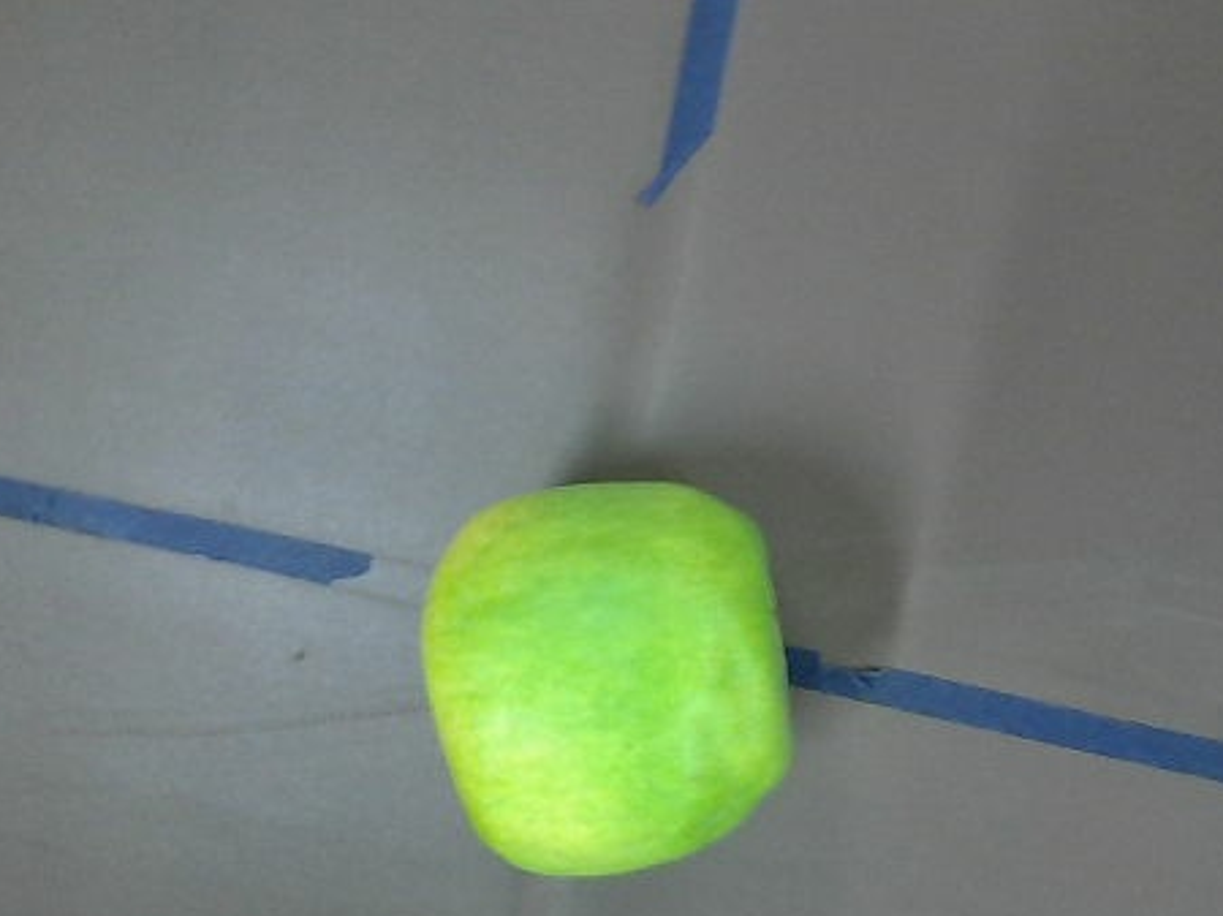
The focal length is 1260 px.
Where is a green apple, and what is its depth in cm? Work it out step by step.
Pixel: (601, 631)
Edges: (574, 488), (640, 868)
Size in the image = sqrt((640 - 574)^2 + (868 - 488)^2) = 386 px
Real size: about 7.6 cm
Depth = focal length * real size / size in the image = 1260 * 7.6 / 386 = 24.8 cm
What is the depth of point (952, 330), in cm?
28.3
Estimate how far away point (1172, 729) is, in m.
0.296
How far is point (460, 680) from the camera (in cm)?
24.3
